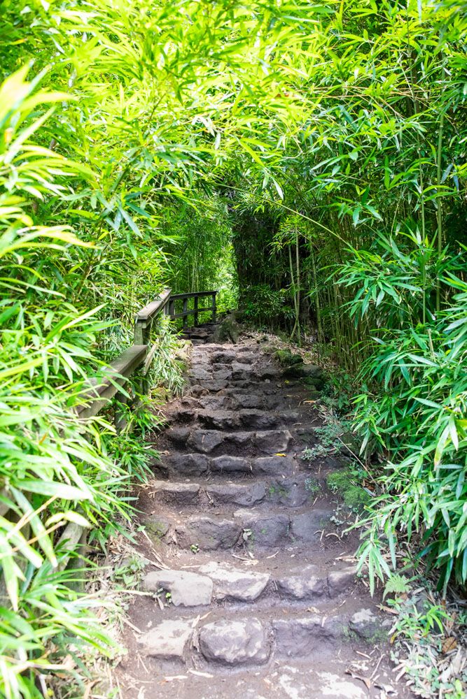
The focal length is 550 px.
Operator: Give the depth of the stone step at pixel <255, 638> relative to the camera.
(a) 2.9 m
(b) 1.0 m
(c) 5.0 m
(d) 1.7 m
Robot: a
Operator: Can you tell if the gray stone at pixel <234, 642> is closer to the camera than the point at <152, 136>?
(a) No
(b) Yes
Robot: a
Operator: How far is the point at <110, 202> from me, looking through this camera?
(a) 2.3 m
(b) 1.5 m
Robot: a
Operator: Which is the far one, the point at <351, 593> or the point at <278, 520>?
(a) the point at <278, 520>
(b) the point at <351, 593>
Robot: a
Operator: How distant is the stone step at pixel <255, 638> from the point at <110, 202>?
(a) 3.7 m
(b) 1.4 m
(c) 2.3 m
Robot: c
Operator: Measure how far the gray stone at pixel <234, 642> and the point at <278, 520> are from each other.
(a) 0.7 m
(b) 1.0 m
(c) 0.5 m
(d) 0.3 m
Robot: b
